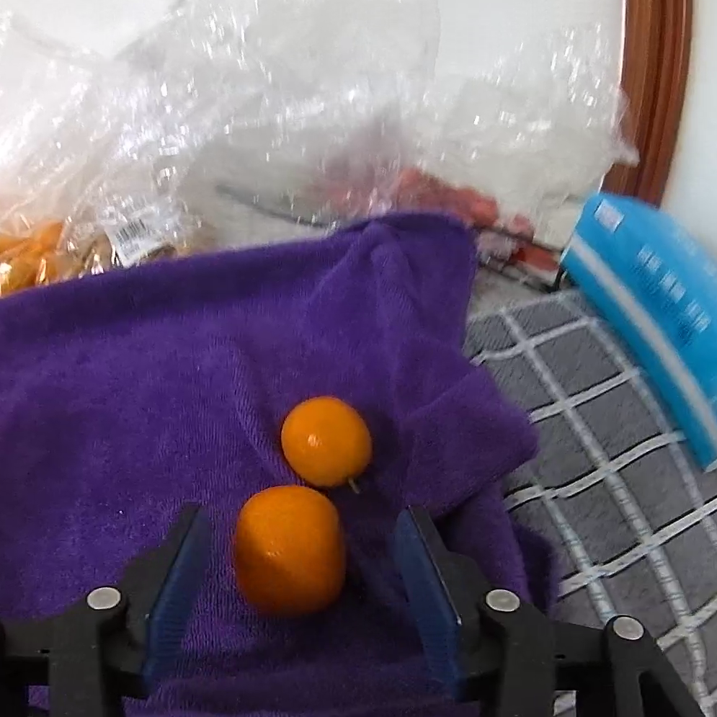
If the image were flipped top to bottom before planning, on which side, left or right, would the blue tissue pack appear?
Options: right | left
right
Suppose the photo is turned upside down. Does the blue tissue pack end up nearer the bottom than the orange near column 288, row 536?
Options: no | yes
yes
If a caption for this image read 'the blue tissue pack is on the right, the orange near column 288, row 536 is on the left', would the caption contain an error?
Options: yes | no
no
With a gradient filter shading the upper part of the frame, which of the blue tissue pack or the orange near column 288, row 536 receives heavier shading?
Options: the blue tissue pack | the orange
the blue tissue pack
